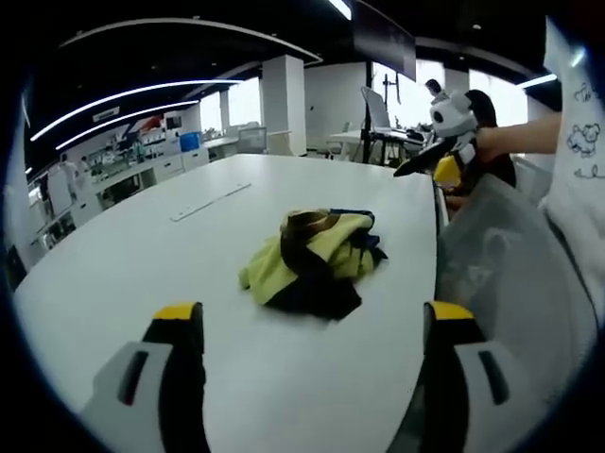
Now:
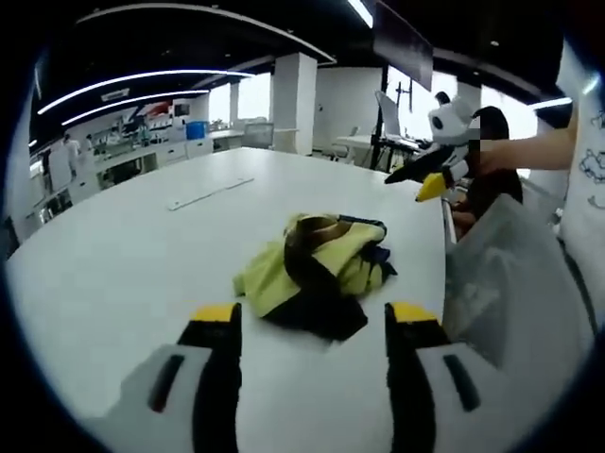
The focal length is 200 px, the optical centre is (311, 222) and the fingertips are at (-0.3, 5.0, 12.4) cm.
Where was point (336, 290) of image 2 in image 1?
[329, 275]
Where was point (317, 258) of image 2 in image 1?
[310, 248]
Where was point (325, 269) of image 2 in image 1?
[318, 257]
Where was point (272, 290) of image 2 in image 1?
[272, 280]
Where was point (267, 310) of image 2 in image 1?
[268, 298]
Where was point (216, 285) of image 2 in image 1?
[224, 281]
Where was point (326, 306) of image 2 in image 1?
[321, 289]
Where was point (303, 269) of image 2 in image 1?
[299, 259]
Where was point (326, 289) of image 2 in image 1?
[320, 274]
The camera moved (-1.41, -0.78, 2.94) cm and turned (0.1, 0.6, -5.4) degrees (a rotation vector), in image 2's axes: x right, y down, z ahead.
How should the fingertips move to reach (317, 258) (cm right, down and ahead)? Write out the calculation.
In image 1: (310, 248)
Lens distortion: small
With the camera's turn undone = (310, 248) rotated by (-0.1, -0.6, 5.4) degrees = (305, 248)
Disparity in x = 305 − 317 = -12 px
Pixels from centre = 305 − 311 = -6 px
Depth = (focal length × move right − pixels from centre × move ahead) ÷ disparity = (200 × (-1.41) − (-6) × 2.94) ÷ (-12) = (-282 − (-17.64)) ÷ (-12) = -264.36 ÷ (-12) = 22.0 cm
Right of the camera = (x − centre x) × depth ÷ focal length = (317 − 311) × 22.0 ÷ 200 = 0.7 cm
Down from the camera = (y − centre y) × depth ÷ focal length = (258 − 222) × 22.0 ÷ 200 = 4.0 cm
Offset = (right, down, depth) − fingertips = (0.7, 4.0, 22.0) − (-0.3, 5.0, 12.4) = (1.0, -1.0, 9.6) cm
Between the fingers? no
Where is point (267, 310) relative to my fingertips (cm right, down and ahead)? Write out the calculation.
In image 1: (268, 298)
Lens distortion: too large to triangulate
Depth ≈ 19.0 cm
Right of the camera ≈ -4.6 cm
Down from the camera ≈ 9.2 cm
Offset = (right, down, depth) − fingertips = (-4.6, 9.2, 19.0) − (-0.3, 5.0, 12.4) = (-4.3, 4.2, 6.6) cm
Between the fingers? no
